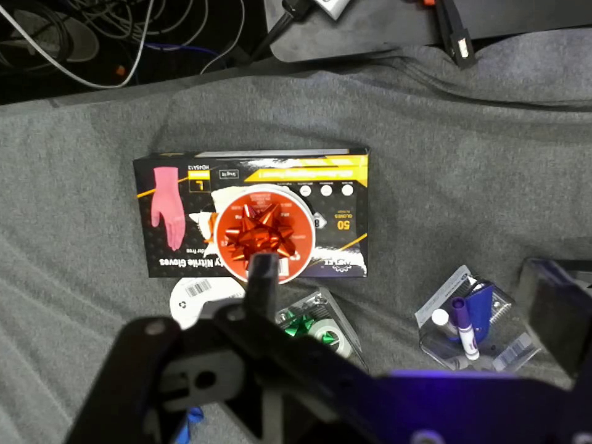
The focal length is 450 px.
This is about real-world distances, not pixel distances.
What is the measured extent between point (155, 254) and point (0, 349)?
0.30 m

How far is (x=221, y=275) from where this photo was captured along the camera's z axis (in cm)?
49.2

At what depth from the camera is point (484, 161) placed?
482 mm

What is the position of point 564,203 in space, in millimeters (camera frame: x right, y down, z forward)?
(297, -21, 486)

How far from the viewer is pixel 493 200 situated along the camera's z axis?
0.49 metres

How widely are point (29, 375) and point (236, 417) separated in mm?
633

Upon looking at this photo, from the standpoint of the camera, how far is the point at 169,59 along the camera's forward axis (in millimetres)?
1179

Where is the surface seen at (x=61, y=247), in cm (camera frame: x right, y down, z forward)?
(-28.4, 3.1, 56.6)

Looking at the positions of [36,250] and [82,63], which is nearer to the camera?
[36,250]

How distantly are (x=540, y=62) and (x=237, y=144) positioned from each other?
31.9 centimetres

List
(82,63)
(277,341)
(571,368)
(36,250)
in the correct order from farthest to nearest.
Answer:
(82,63), (36,250), (571,368), (277,341)

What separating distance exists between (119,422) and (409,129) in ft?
1.47

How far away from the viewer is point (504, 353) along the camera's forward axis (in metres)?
0.51

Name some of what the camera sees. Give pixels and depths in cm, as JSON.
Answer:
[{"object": "red bow", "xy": [260, 235], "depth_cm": 43.1}]

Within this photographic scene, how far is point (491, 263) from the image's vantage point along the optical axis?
51.4 centimetres

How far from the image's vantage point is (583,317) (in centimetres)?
12.1

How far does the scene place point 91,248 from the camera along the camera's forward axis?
0.56m

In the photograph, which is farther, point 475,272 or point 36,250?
point 36,250
